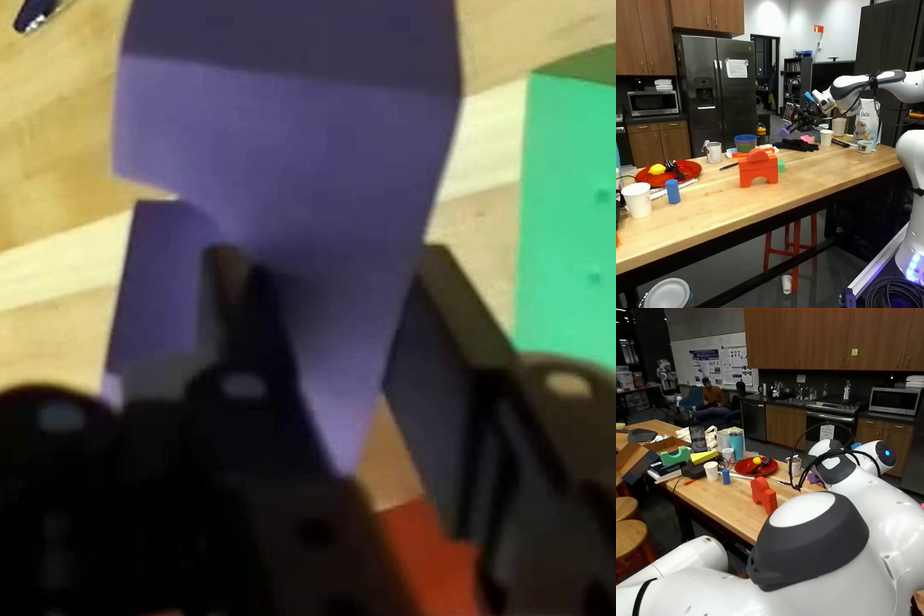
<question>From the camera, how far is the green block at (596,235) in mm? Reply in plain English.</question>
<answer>Estimated at 300 millimetres.</answer>
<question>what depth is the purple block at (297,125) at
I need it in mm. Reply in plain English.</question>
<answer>148 millimetres or so.</answer>
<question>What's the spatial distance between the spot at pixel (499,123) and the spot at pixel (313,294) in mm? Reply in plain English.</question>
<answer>It's about 200 millimetres.</answer>
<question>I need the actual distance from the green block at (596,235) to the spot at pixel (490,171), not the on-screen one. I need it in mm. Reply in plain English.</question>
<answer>I get 63 millimetres.</answer>
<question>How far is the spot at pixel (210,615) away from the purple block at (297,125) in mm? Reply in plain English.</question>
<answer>~62 millimetres</answer>
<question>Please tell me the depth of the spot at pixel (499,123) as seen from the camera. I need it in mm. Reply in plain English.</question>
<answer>About 350 millimetres.</answer>
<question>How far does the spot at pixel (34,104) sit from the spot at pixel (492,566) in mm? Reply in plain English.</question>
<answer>403 millimetres</answer>
